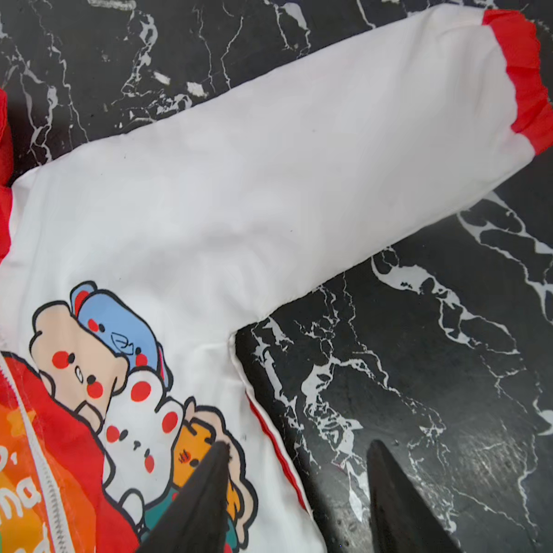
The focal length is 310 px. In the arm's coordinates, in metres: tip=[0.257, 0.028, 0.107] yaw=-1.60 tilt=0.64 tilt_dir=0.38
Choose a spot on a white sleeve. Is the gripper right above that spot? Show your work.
White sleeve: at (324, 144)
Going straight down, the gripper lands at: (345, 389)
Offset right in the image: about -0.012 m
Offset up in the image: about 0.144 m
Image right, in the arm's axes = (cos(yaw), sin(yaw)) = (cos(-1.60), sin(-1.60)) = (-0.029, -1.000)
Image up, in the arm's axes = (-sin(yaw), cos(yaw)) = (1.000, -0.029)
Move = offset right * image right + offset up * image up = -0.012 * (-0.029, -1.000) + 0.144 * (1.000, -0.029) = (0.144, 0.008) m
New position = tip + move = (0.257, 0.028) + (0.144, 0.008) = (0.401, 0.036) m
Distance to move = sqrt(0.144^2 + 0.008^2) = 0.144 m
Lined up (within 0.02 m)? 0.144 >= 0.02, so no
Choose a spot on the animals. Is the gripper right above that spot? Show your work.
Animals: at (98, 364)
Going straight down, the gripper lands at: (345, 389)
Offset right in the image: about -0.169 m
Offset up in the image: about 0.008 m
Image right, in the arm's axes = (cos(yaw), sin(yaw)) = (cos(-1.60), sin(-1.60)) = (-0.029, -1.000)
Image up, in the arm's axes = (-sin(yaw), cos(yaw)) = (1.000, -0.029)
Move = offset right * image right + offset up * image up = -0.169 * (-0.029, -1.000) + 0.008 * (1.000, -0.029) = (0.013, 0.169) m
New position = tip + move = (0.257, 0.028) + (0.013, 0.169) = (0.270, 0.197) m
Distance to move = sqrt(0.013^2 + 0.169^2) = 0.169 m
Lined up (within 0.02 m)? 0.169 >= 0.02, so no
